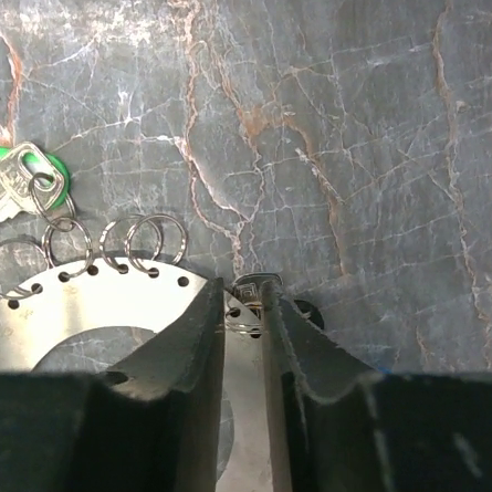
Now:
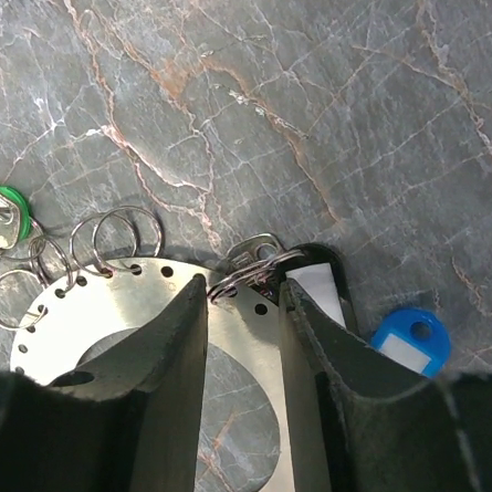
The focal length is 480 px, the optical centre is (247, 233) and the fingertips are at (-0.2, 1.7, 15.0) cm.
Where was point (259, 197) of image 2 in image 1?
[289, 238]
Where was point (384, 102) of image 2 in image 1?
[406, 196]
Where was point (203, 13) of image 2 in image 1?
[298, 83]
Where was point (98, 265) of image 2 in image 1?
[121, 259]
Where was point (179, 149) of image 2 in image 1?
[237, 179]
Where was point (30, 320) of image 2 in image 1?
[17, 294]
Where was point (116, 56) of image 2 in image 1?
[212, 86]
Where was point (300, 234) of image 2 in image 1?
[311, 277]
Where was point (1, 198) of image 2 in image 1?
[49, 165]
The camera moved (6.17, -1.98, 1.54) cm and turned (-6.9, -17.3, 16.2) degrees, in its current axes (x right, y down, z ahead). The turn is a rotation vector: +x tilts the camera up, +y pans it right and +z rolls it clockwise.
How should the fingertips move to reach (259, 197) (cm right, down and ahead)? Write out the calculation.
Match in image 1: (289, 238)
Lens distortion: small
Corrected for the turn = (289, 238) rotated by (6.9, 17.3, -16.2) degrees = (434, 144)
Shift in x = 434 - 259 = 175 px
Pixels from centre = 434 - 247 = 187 px
Depth = (focal length * move right - pixels from centre * move ahead) / shift = (480 * 6.17 - 187 * 1.54) / 175 = (2961.6 - 287.98) / 175 = 2673.62 / 175 = 15.3 cm
Right of the camera = (x - centre x) * depth / focal length = (259 - 247) * 15.3 / 480 = 0.4 cm
Down from the camera = (y - centre y) * depth / focal length = (197 - 233) * 15.3 / 480 = -1.1 cm
Offset = (right, down, depth) - fingertips = (0.4, -1.1, 15.3) - (-0.2, 1.7, 15.0) = (0.6, -2.8, 0.3) cm
Between the fingers? no
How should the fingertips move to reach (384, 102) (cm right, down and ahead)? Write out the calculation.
Match in image 1: (406, 196)
Lens distortion: small
Corrected for the turn = (406, 196) rotated by (6.9, 17.3, -16.2) degrees = (565, 52)
Shift in x = 565 - 384 = 181 px
Pixels from centre = 565 - 247 = 318 px
Depth = (focal length * move right - pixels from centre * move ahead) / shift = (480 * 6.17 - 318 * 1.54) / 181 = (2961.6 - 489.72) / 181 = 2471.88 / 181 = 13.7 cm
Right of the camera = (x - centre x) * depth / focal length = (384 - 247) * 13.7 / 480 = 3.9 cm
Down from the camera = (y - centre y) * depth / focal length = (102 - 233) * 13.7 / 480 = -3.7 cm
Offset = (right, down, depth) - fingertips = (3.9, -3.7, 13.7) - (-0.2, 1.7, 15.0) = (4.1, -5.4, -1.3) cm
Between the fingers? no
